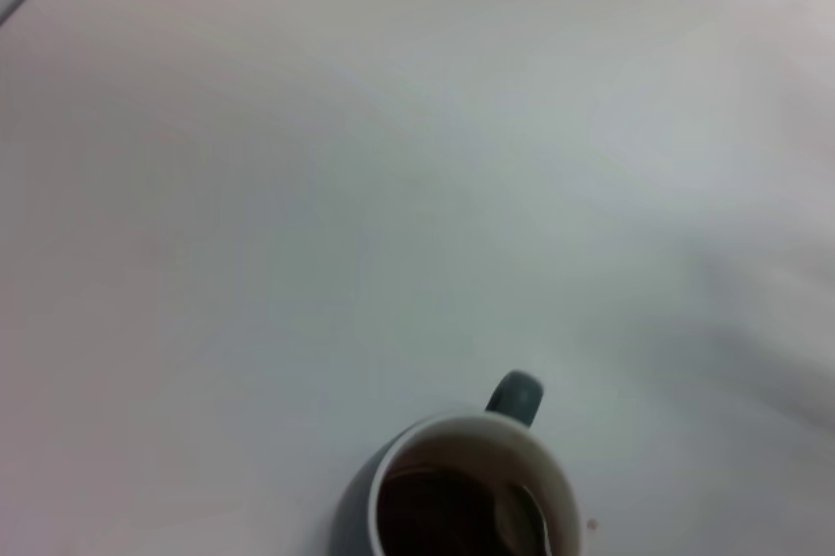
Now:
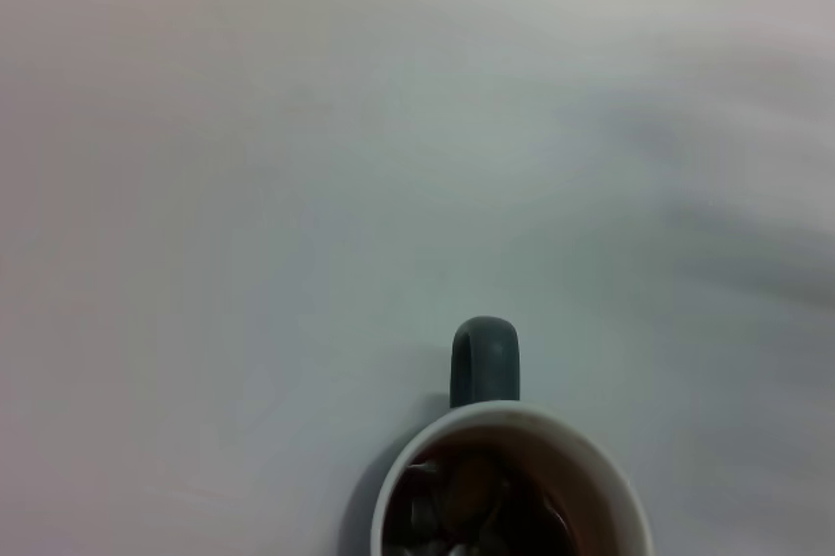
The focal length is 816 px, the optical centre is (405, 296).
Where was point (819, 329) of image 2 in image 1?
[800, 447]
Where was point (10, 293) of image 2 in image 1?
[168, 272]
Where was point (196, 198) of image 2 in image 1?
[323, 234]
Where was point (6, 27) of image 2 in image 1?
[204, 79]
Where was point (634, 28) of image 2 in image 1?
[685, 184]
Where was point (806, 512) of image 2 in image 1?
out of view
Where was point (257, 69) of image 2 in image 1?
[387, 150]
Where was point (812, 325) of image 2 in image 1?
[795, 442]
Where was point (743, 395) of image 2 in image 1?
[730, 484]
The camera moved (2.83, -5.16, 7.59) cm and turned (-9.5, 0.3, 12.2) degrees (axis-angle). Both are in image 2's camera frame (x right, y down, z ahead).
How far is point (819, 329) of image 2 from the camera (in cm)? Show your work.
Same point in image 1: (800, 447)
Lens distortion: small
Without the rotation = (800, 447) rotated by (9.5, -0.3, -12.2) degrees = (800, 226)
Shift in y = 226 - 329 = -103 px
Pixels from centre = 226 - 296 = -70 px
Depth = (focal length * move down - pixels from centre * move ahead) / shift = (816 * (-5.16) - (-70) * 7.59) / (-103) = (-4210.56 - (-531.3)) / (-103) = -3679.26 / (-103) = 35.7 cm
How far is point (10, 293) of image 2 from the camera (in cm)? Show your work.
Same point in image 1: (168, 272)
Lens distortion: small
Without the rotation = (168, 272) rotated by (9.5, -0.3, -12.2) degrees = (146, 188)
Shift in x = 146 - 10 = 136 px
Pixels from centre = 146 - 405 = -259 px
Depth = (focal length * move right - pixels from centre * move ahead) / shift = (816 * 2.83 - (-259) * 7.59) / 136 = (2309.28 - (-1965.81)) / 136 = 4275.09 / 136 = 31.4 cm
